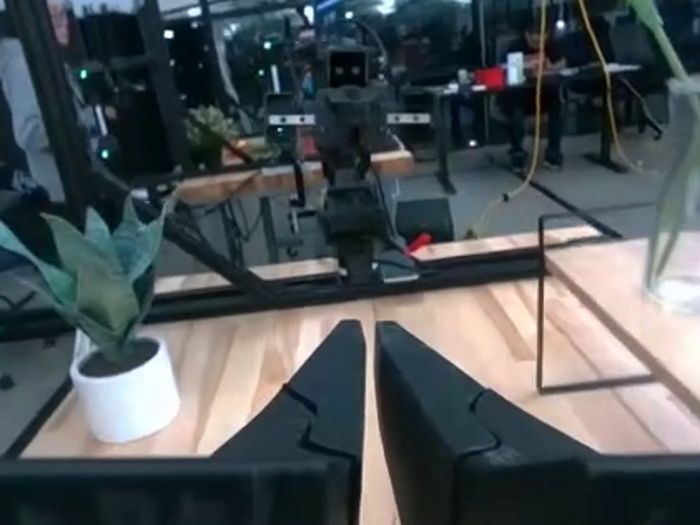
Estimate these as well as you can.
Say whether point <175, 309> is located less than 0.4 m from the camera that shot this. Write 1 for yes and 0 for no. 0
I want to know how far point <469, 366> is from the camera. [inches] 23.0 in
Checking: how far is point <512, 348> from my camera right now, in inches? 23.8 in
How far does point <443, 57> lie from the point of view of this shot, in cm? 422.8 cm
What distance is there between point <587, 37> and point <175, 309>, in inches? 172.2 in
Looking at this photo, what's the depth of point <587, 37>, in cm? 418.5 cm
